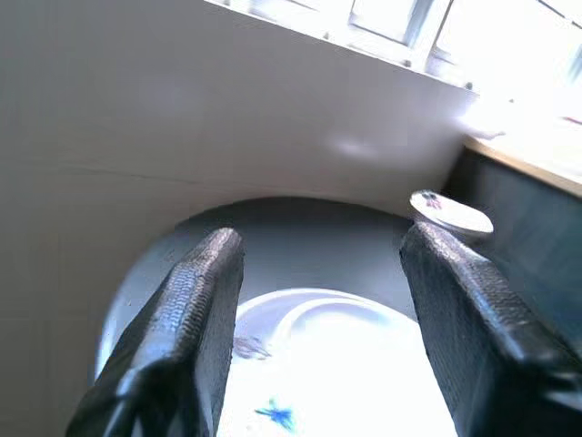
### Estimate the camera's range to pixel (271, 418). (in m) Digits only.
0.206

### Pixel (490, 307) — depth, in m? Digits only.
0.062

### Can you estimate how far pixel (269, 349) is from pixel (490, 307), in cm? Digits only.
21.5

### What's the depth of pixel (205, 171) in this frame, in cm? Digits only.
53.1

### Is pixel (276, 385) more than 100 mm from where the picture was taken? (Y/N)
Y

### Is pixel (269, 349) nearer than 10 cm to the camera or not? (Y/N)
N

